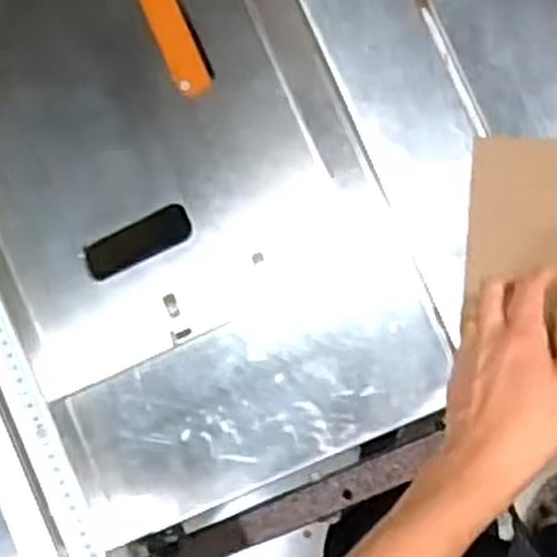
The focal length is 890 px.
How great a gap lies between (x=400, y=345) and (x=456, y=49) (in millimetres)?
217

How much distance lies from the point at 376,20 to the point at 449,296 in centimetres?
20.7

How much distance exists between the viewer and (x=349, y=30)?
0.662 metres

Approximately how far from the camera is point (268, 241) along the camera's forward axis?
26.29 inches

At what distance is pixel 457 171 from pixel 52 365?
0.338 metres

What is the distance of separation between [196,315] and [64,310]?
0.105 metres

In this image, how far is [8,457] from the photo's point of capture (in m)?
0.664

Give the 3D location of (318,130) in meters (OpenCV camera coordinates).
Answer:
(0.030, -0.108, 0.665)

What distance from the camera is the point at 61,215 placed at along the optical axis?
0.699 metres

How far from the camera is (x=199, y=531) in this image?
734 mm

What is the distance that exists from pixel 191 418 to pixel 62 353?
11.2 centimetres

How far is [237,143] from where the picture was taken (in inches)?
26.80

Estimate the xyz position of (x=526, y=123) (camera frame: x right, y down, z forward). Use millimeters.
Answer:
(176, -109, 635)

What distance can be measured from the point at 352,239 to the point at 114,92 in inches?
8.71

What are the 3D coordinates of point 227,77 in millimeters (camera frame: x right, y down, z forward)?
(-37, -150, 687)

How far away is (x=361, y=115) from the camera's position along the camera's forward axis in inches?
25.77

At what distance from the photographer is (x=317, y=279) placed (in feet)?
2.145

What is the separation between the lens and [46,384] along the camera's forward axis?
0.685m
